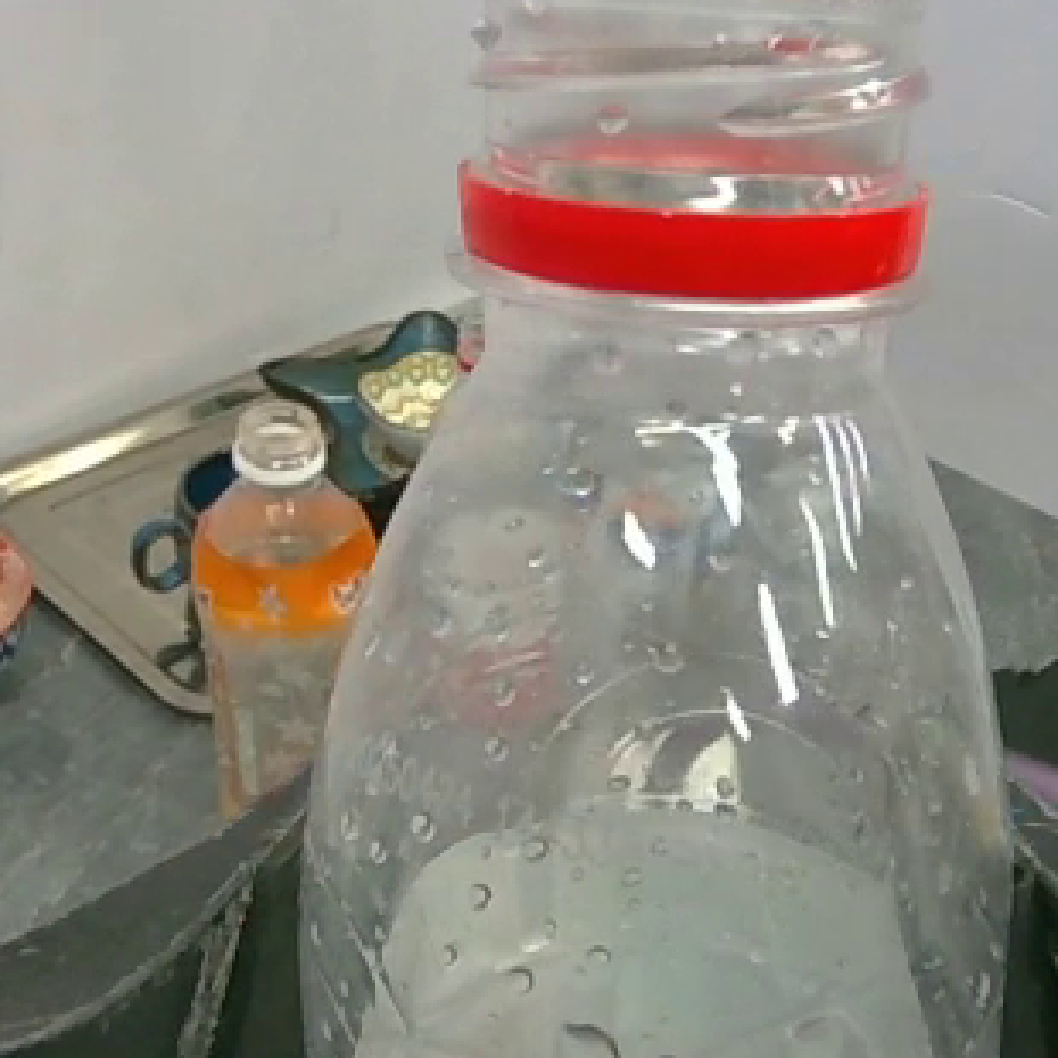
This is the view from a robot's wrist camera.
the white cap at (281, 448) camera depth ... 45.2 cm
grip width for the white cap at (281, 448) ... 3.0 cm
